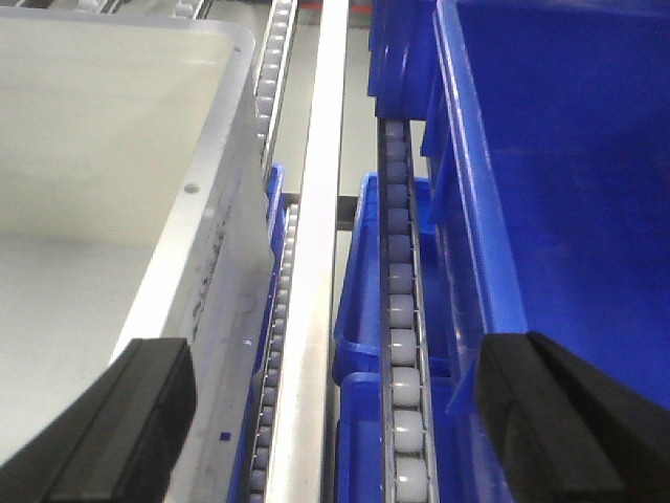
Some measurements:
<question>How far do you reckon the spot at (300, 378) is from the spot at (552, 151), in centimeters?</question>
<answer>The spot at (300, 378) and the spot at (552, 151) sit about 43.3 cm from each other.</answer>
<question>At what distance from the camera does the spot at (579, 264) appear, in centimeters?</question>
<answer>The spot at (579, 264) sits 52.2 cm from the camera.</answer>
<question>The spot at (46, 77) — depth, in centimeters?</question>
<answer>Seen from the camera, the spot at (46, 77) lies at a depth of 36.8 cm.</answer>
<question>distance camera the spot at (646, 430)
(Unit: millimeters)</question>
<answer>The spot at (646, 430) has a depth from the camera of 75 mm.</answer>
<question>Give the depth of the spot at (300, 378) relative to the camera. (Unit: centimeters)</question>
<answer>The z-distance from the camera to the spot at (300, 378) is 36.4 cm.</answer>
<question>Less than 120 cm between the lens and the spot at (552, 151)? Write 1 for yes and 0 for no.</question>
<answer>1</answer>
